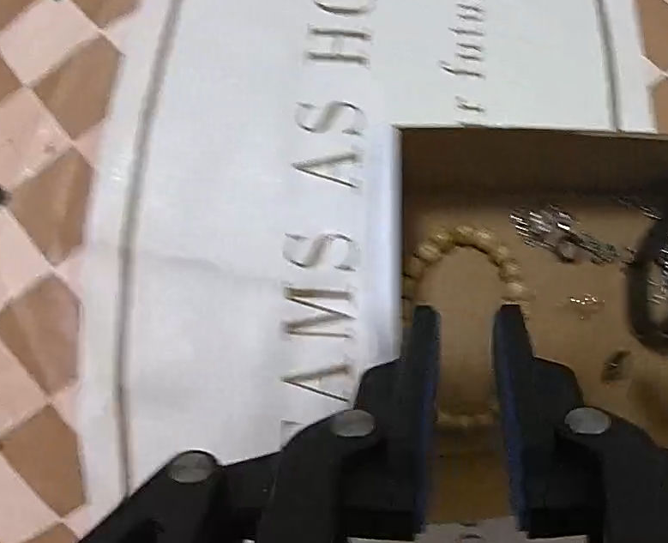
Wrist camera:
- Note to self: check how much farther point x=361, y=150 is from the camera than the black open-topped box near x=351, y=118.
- I don't see the black open-topped box anywhere in the frame.
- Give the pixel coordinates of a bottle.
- There isn't a bottle in this view.
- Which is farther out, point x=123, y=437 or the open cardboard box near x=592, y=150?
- point x=123, y=437
